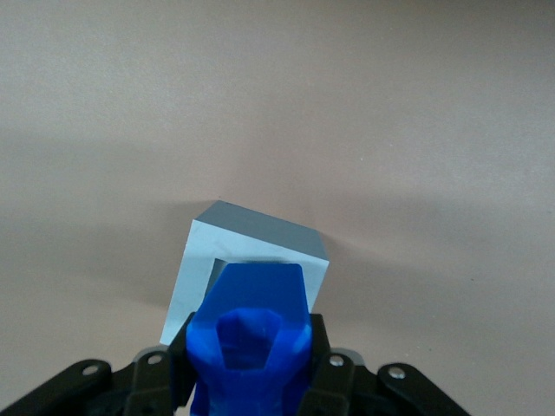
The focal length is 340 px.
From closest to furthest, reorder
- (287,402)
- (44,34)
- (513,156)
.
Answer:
(287,402) → (44,34) → (513,156)

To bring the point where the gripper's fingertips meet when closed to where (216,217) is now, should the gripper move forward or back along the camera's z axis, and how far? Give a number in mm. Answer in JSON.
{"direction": "forward", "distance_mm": 74}

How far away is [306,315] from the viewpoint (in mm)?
128

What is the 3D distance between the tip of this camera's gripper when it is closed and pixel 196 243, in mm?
75

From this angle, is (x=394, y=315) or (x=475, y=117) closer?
(x=475, y=117)

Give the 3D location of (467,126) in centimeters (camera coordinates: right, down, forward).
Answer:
(15.4, -6.8, 27.4)

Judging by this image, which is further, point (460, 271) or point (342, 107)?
point (460, 271)

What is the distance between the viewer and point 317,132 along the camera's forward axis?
0.895ft

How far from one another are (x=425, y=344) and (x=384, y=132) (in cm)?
19.9

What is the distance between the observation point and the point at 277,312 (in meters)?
0.128

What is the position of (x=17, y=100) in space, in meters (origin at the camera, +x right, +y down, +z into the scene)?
(-0.211, -0.087, 0.265)

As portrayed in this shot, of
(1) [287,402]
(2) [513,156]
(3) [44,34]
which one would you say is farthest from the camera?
(2) [513,156]

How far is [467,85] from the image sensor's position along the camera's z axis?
268 millimetres

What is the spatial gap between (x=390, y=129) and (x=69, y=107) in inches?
10.26

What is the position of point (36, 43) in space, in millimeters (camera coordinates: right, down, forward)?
(-190, -128, 258)

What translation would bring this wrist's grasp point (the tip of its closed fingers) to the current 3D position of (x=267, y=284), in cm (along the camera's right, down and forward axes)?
(0.3, -1.8, 0.2)

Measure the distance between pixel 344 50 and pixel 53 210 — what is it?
27.5cm

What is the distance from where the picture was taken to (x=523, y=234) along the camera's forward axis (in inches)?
11.48

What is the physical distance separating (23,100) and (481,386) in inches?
18.84

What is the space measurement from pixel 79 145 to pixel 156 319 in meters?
0.164

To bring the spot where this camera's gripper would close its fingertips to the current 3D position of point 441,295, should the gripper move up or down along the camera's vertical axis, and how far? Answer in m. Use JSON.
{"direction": "down", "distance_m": 0.025}

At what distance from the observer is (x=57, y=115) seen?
0.268m

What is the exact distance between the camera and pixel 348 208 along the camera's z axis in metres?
0.285

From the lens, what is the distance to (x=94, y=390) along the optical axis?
97 millimetres

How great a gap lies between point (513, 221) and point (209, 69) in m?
0.288

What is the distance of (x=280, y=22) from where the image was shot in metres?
0.258
